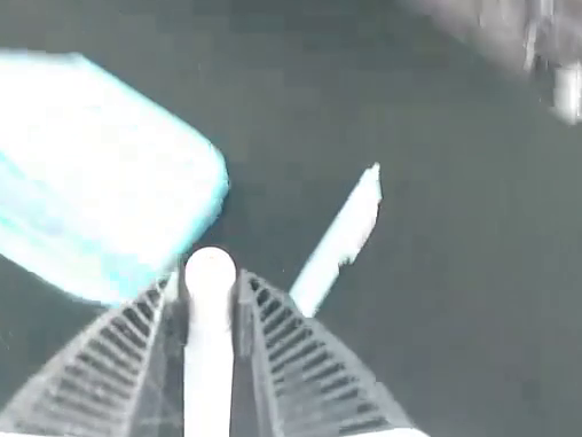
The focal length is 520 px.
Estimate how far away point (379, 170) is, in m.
0.386
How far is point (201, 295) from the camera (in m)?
0.125
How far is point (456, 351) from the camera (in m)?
0.346
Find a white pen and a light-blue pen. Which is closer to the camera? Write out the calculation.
White pen: at (207, 377), depth ≈ 13.1 cm
Light-blue pen: at (339, 242), depth ≈ 36.1 cm
Depths: 13.1 < 36.1
Closer to the camera: white pen
